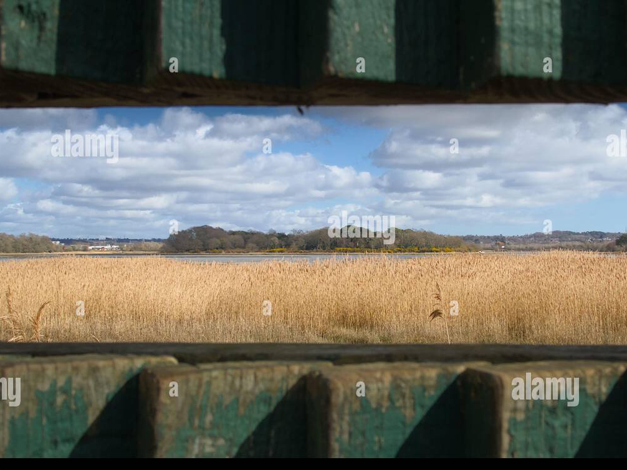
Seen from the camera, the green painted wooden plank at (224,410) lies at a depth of 48.2 centimetres.
